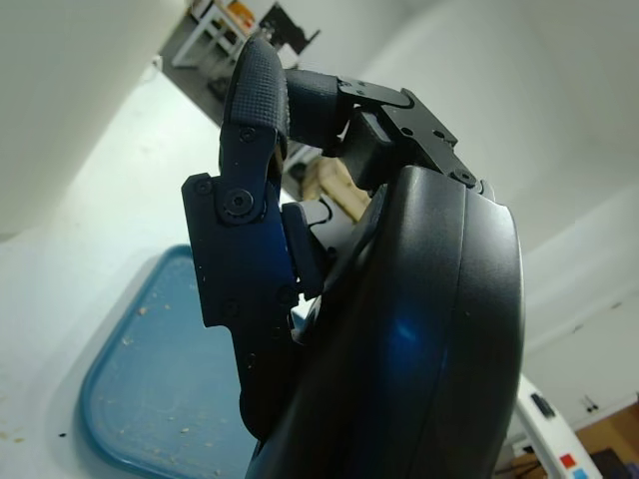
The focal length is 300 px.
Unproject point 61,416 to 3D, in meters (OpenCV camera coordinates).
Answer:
(-0.120, 0.087, 0.142)

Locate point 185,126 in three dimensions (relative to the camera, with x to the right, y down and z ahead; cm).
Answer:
(-19.1, -16.8, 45.9)

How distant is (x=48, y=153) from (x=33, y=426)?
13.0cm

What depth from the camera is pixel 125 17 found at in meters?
0.12

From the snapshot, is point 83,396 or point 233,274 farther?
point 83,396

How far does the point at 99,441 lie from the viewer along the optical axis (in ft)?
0.47

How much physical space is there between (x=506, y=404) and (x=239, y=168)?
2.82 inches

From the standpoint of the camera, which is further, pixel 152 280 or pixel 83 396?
pixel 152 280

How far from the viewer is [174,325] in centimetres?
21.7

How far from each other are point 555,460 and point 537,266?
2525 millimetres

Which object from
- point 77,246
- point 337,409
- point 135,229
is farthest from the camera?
point 135,229

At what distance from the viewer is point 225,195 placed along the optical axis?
0.232ft

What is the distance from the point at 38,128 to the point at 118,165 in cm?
16.3

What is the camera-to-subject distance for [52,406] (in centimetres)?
14.2

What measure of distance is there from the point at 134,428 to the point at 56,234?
0.14 m

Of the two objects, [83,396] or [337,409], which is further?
[83,396]

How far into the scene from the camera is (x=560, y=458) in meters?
0.96

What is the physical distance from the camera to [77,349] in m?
0.17

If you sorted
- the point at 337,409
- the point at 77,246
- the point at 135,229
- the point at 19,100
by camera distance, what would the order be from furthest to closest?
the point at 135,229, the point at 77,246, the point at 19,100, the point at 337,409

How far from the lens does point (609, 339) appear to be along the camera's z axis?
254.0cm

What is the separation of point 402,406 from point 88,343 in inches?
7.55

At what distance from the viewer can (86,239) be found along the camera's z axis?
214 mm

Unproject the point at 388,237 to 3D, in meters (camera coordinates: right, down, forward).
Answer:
(0.016, 0.000, 0.060)
